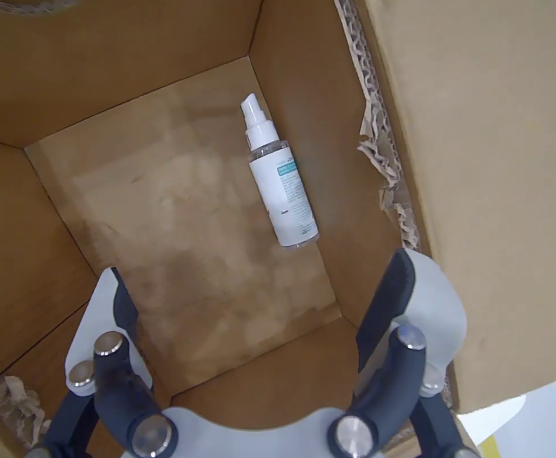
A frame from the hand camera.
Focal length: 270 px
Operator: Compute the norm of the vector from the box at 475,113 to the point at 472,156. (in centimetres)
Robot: Around 1.9cm.
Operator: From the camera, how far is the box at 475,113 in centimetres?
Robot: Around 12.6cm.
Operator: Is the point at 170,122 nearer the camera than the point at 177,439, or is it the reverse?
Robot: The point at 177,439 is nearer the lens.
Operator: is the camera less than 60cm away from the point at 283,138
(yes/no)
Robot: Yes.
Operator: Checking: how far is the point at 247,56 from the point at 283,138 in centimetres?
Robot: Approximately 8.4cm.
